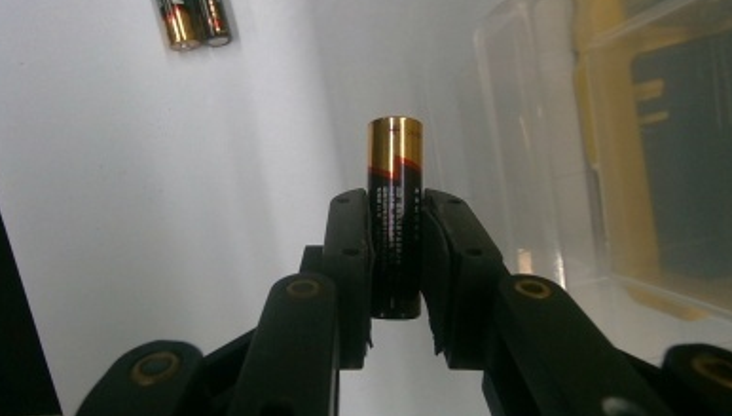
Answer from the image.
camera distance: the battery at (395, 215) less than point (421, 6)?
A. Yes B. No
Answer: A
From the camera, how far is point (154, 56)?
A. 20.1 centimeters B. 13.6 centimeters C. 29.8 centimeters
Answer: A
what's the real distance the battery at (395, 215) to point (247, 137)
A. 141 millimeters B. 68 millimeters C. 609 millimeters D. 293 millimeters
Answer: A
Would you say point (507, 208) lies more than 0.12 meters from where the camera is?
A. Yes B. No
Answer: A
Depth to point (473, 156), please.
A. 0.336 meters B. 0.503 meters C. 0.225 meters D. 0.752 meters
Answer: C
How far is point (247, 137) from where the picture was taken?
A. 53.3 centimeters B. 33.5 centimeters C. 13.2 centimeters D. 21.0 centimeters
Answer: D
